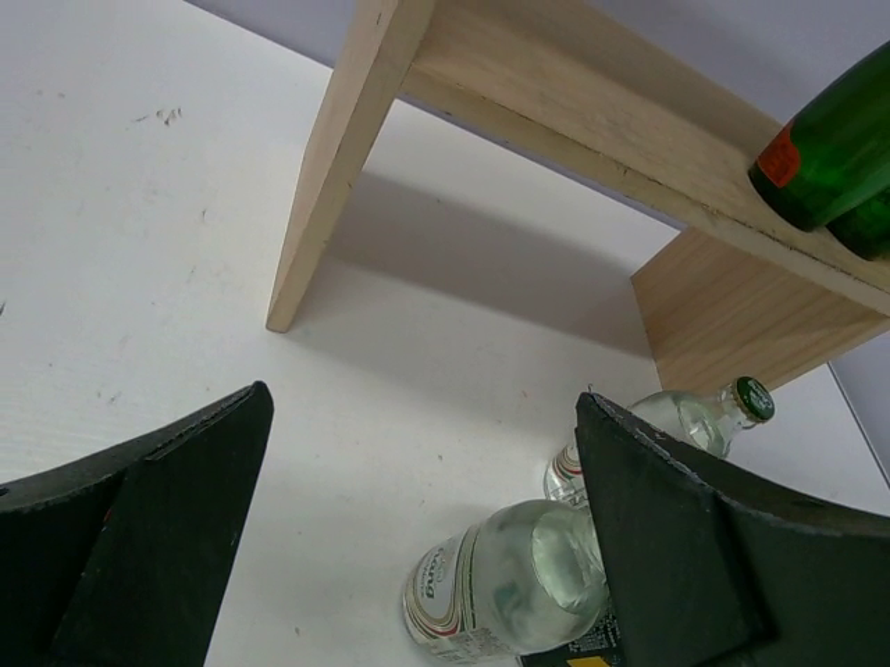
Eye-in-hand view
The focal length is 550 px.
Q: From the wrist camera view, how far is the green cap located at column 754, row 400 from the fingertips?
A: About 0.229 m.
